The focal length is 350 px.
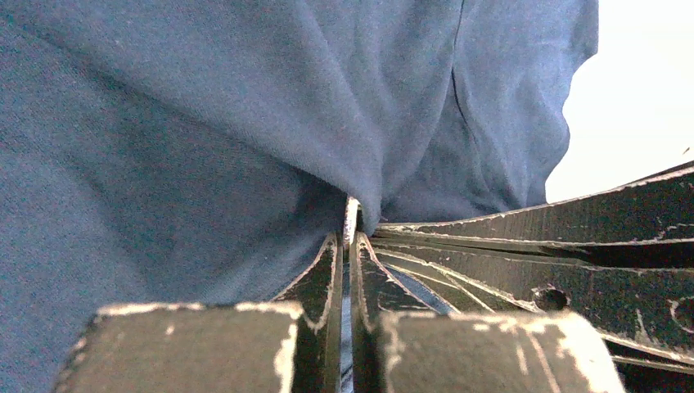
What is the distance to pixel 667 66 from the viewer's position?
14.47 inches

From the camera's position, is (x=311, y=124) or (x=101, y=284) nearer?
(x=101, y=284)

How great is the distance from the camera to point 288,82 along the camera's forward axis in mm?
125

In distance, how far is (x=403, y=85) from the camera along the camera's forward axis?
161mm

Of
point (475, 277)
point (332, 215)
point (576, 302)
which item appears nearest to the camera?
point (576, 302)

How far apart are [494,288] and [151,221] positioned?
115mm

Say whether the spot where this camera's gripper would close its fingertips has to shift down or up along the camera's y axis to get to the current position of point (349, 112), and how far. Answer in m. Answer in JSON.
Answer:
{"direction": "up", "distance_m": 0.052}

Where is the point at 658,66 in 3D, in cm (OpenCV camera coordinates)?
(30.8, -13.2, 35.3)

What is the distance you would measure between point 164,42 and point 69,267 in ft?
0.233

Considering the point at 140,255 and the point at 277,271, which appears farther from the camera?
the point at 277,271

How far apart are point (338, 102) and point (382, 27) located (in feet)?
0.140

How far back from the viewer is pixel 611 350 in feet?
0.328

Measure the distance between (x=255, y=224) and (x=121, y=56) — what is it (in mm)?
67

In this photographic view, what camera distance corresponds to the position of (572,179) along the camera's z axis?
284 millimetres

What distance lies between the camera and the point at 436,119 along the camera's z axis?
172mm

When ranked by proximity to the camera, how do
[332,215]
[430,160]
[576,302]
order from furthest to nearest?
[430,160] > [332,215] > [576,302]

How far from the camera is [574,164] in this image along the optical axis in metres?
0.281

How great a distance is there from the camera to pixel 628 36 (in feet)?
0.982

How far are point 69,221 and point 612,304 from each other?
154mm

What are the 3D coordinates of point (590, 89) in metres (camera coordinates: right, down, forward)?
(0.187, -0.085, 0.276)

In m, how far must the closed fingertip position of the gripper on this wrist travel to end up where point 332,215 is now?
0.013

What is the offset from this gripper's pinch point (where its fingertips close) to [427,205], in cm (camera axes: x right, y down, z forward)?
(4.1, -1.5, 3.5)

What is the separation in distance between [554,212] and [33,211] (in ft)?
0.512

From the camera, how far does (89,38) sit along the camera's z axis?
0.093 m

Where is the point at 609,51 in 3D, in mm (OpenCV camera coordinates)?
(208, -118, 283)

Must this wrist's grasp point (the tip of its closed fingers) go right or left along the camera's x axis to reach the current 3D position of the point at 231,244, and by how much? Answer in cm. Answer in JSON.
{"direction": "left", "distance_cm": 4.3}
